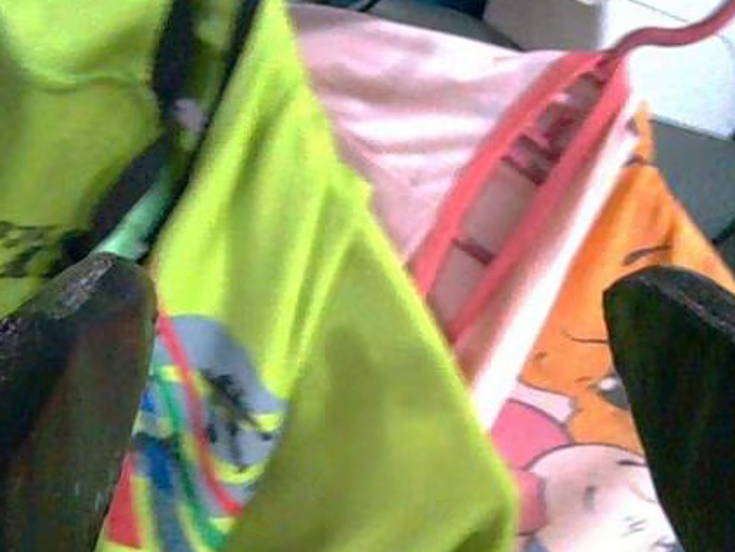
Quick check: how far is pixel <329, 393> from pixel <722, 431> in centimeters?
=> Close to 17.8 cm.
If I'm looking through this camera, how far away is pixel <595, 161> in centimeters?
=> Pixel <595, 161> sits about 30.9 cm away.
Which one is more in the foreground, pixel <237, 132> or pixel <722, 431>?
=> Going with pixel <722, 431>.
Under 47 cm from the camera, pixel <419, 315>?
=> Yes.
dist pixel <419, 315> to pixel <595, 161> in centimeters?
=> It comes to 13.1 cm.
Tell me how far into the scene pixel <38, 83> sits, measured from the camera. Use centimeters.
=> Close to 23.5 cm.
Say the depth of pixel <329, 393>. Use centimeters.
=> Estimated at 24.8 cm.
Check whether the distance from the camera to pixel <313, 120> is below 10 cm.
=> No.
